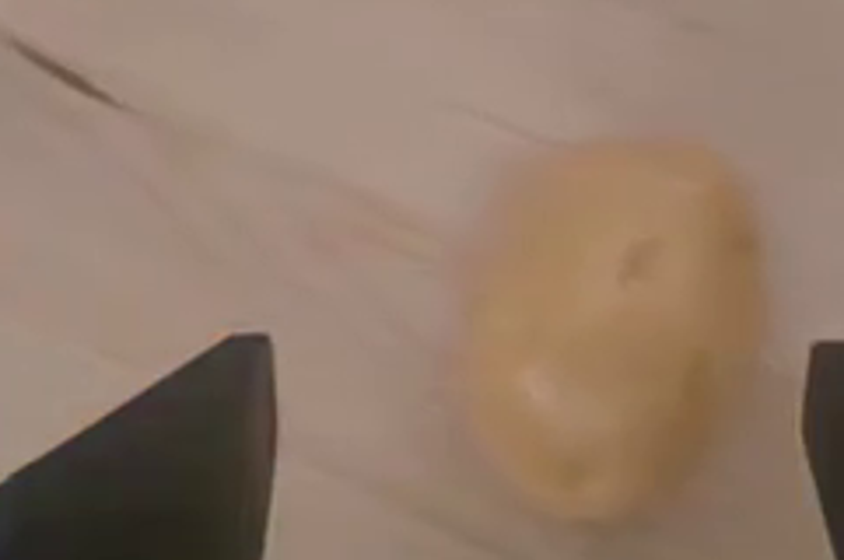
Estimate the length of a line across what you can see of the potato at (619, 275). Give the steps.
True size ≈ 5.8 cm
Edge pixels: (581, 519), (641, 142)
Apparent size = sqrt((641 - 581)^2 + (519 - 142)^2) = 382 px
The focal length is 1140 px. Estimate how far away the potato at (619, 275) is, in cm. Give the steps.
Distance from the camera = focal length * true size / apparent size = 1140 * 5.8 / 382 = 17.3 cm
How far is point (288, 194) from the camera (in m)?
0.207
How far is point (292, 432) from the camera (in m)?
0.202
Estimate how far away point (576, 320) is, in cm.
16.2
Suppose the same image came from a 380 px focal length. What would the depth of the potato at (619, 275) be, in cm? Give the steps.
Distance from the camera = focal length * true size / apparent size = 380 * 5.8 / 382 = 5.8 cm
